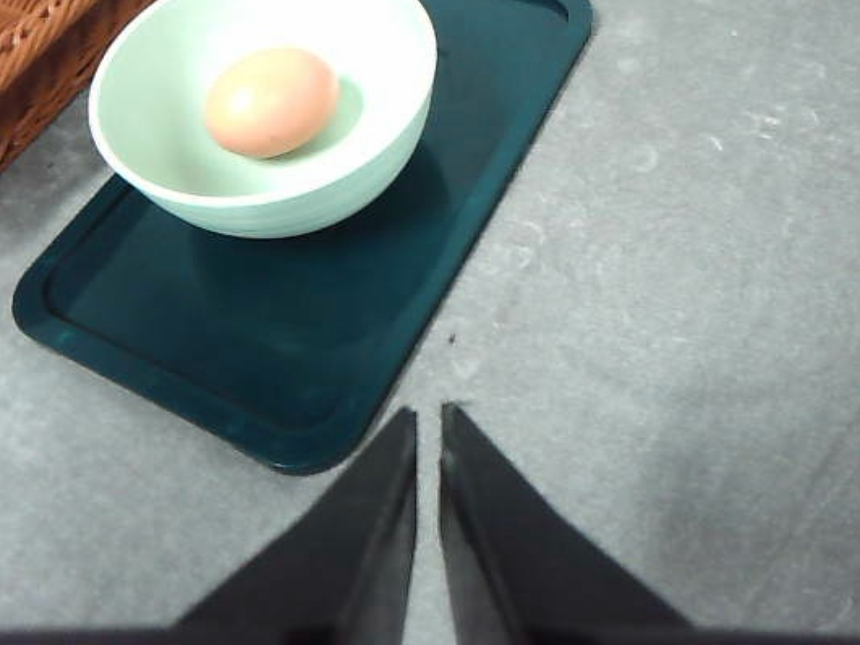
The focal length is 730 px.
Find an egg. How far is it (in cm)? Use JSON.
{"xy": [271, 102], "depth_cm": 29.4}
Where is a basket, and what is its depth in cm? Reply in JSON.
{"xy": [49, 4], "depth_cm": 30.5}
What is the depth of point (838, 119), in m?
0.318
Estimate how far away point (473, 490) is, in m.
0.094
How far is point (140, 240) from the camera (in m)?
0.316
